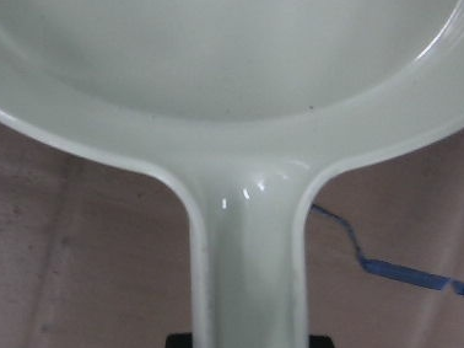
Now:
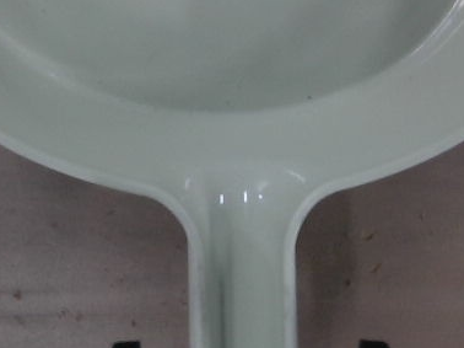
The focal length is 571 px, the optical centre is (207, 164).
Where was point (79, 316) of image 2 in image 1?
out of view
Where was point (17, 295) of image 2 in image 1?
out of view
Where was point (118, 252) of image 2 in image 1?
out of view
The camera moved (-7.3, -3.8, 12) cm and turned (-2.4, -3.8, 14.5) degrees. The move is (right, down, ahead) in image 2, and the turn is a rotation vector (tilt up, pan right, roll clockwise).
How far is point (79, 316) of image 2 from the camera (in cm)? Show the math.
Same point in image 1: out of view, so can't triangulate
Estimated depth ≈ 23.3 cm
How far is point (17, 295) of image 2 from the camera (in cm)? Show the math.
Same point in image 1: out of view, so can't triangulate
Estimated depth ≈ 23.0 cm
